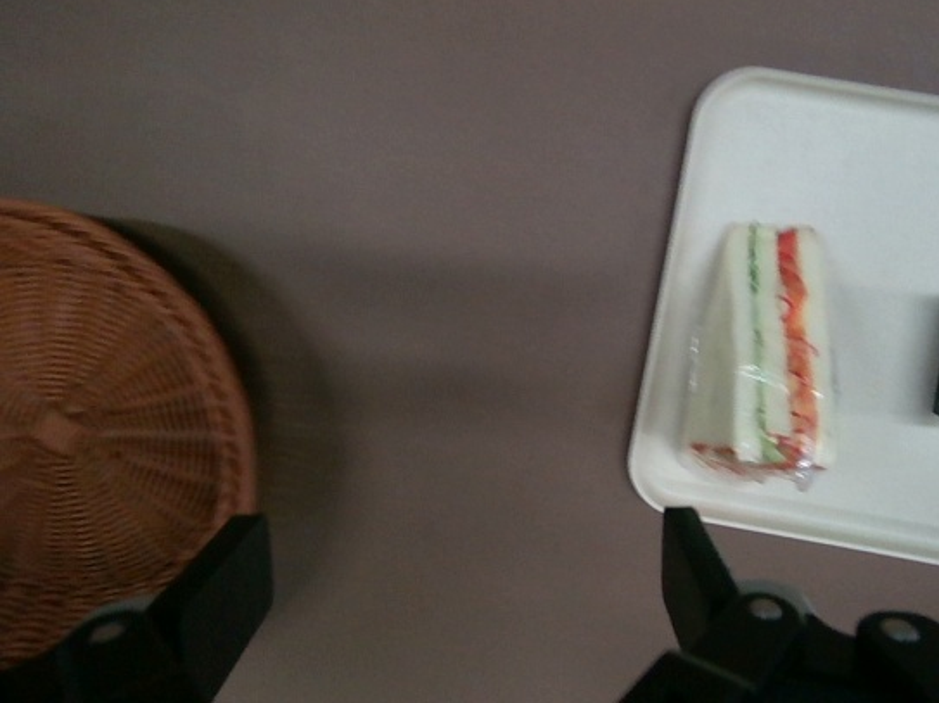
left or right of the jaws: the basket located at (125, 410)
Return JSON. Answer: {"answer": "left"}
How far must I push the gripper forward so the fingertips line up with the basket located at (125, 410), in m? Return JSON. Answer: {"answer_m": 0.25}
